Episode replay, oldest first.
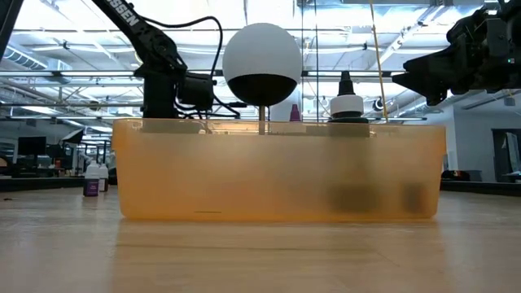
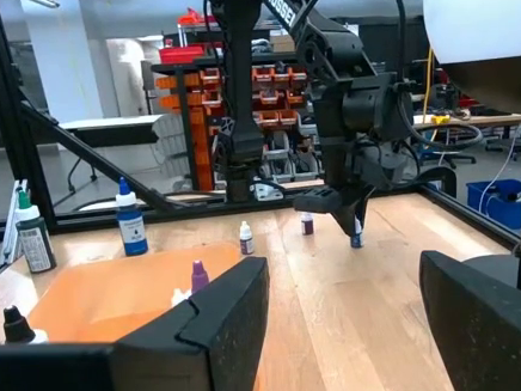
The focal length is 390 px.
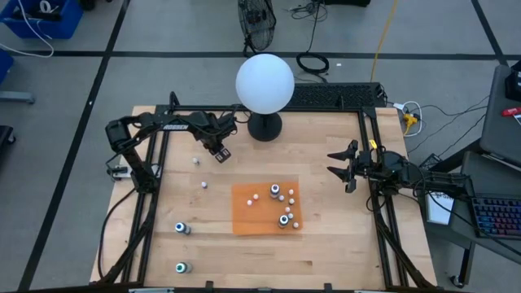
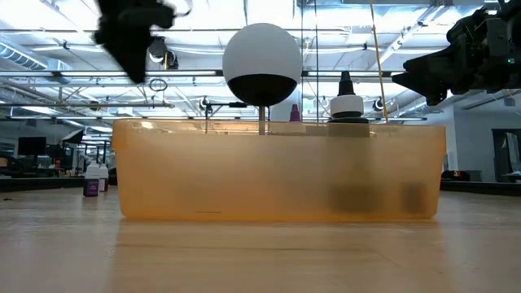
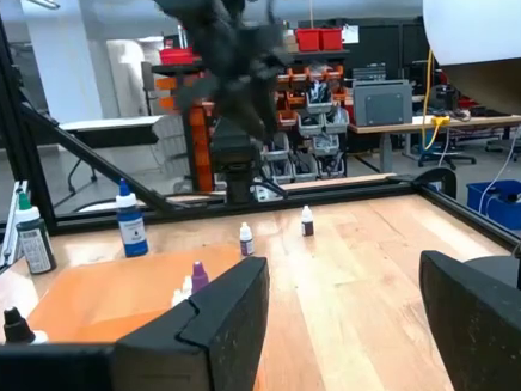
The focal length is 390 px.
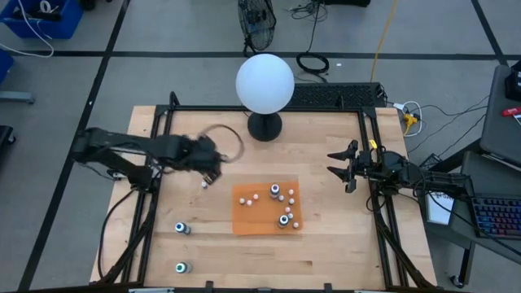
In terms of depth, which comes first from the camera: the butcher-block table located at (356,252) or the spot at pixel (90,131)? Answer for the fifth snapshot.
butcher-block table located at (356,252)
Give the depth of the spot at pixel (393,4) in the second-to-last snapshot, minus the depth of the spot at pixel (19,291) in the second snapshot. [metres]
3.741
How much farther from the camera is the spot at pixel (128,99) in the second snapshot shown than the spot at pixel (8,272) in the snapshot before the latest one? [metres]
4.288
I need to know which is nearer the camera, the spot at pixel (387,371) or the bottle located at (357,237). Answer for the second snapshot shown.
spot at pixel (387,371)
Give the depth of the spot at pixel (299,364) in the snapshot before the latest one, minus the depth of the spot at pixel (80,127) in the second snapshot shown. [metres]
-3.300
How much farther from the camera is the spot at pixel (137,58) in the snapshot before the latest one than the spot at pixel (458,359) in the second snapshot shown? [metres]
4.663
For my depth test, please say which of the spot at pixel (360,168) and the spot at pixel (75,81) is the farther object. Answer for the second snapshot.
spot at pixel (75,81)
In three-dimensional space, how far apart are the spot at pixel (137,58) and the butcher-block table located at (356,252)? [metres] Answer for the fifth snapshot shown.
4.780
